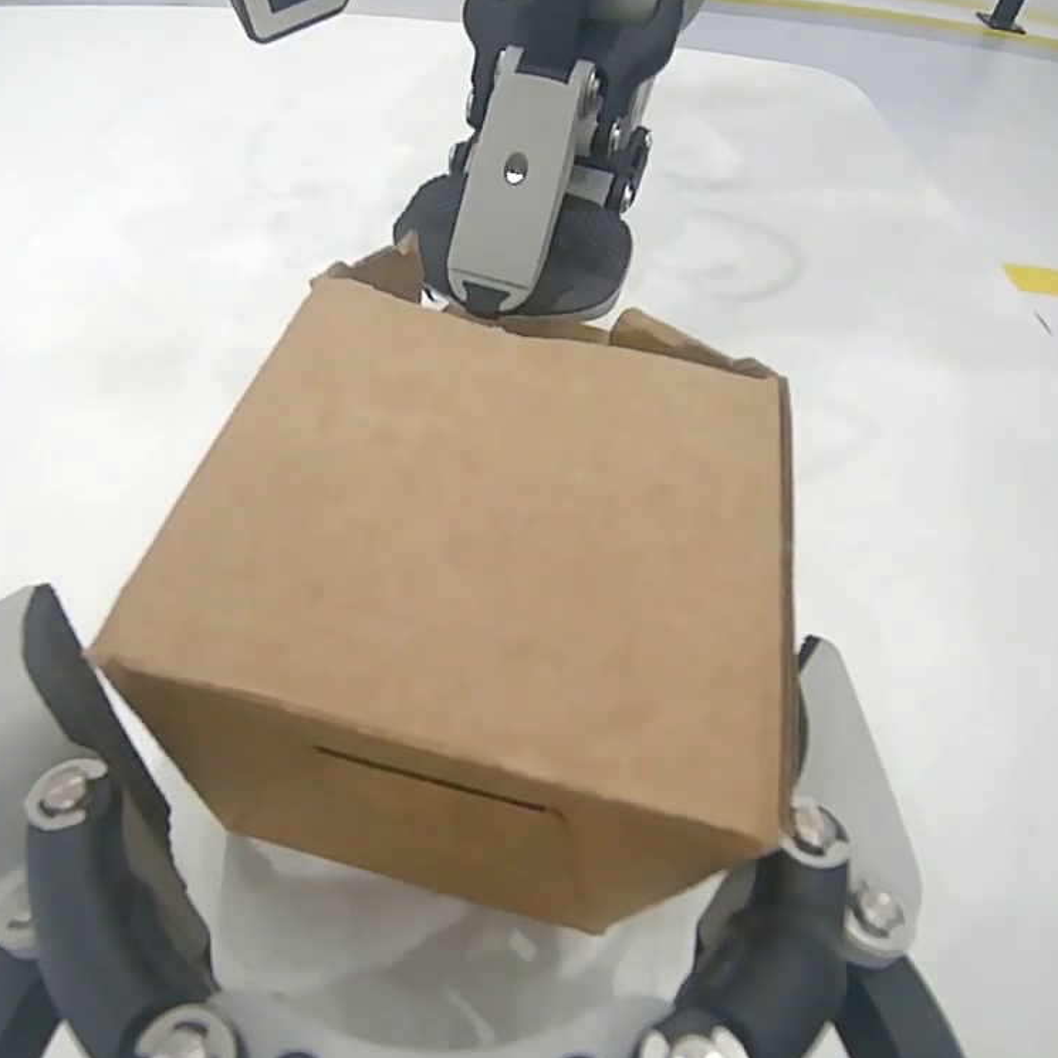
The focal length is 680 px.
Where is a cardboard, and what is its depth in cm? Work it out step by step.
Position in the image: (460, 611)
Opposite edges: (180, 500), (791, 675)
Span in the image = √((791 − 180)² + (675 − 500)²) = 636 px
Real span ≈ 7.9 cm
Distance = focal length × real span / span in the image = 680 × 7.9 / 636 = 8.4 cm
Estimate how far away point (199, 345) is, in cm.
23.1
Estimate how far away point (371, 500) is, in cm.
8.9
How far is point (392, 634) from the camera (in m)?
0.08
